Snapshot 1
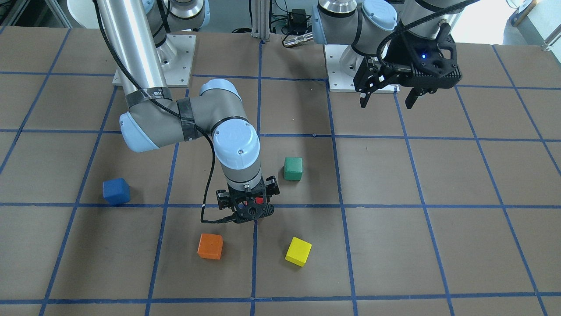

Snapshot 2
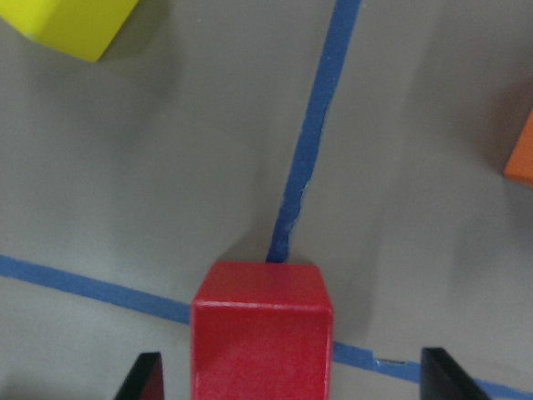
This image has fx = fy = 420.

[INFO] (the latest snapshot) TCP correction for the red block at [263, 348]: Left by 1.0 cm, then up by 1.0 cm
